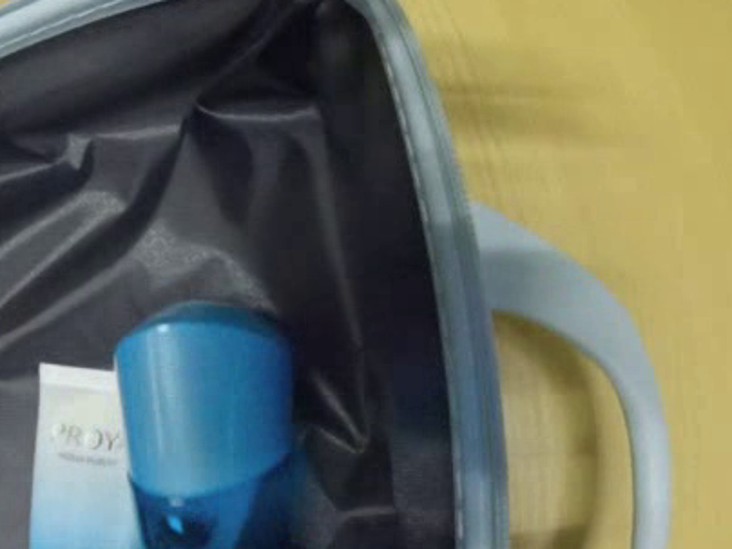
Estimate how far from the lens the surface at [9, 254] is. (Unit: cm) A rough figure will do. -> 18 cm
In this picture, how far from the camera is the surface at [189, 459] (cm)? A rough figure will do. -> 10 cm
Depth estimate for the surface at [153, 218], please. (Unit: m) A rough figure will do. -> 0.17 m
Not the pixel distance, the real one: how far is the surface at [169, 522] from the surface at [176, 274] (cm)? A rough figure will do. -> 9 cm
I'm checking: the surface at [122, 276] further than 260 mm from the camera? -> nope
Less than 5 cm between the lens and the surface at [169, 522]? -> nope
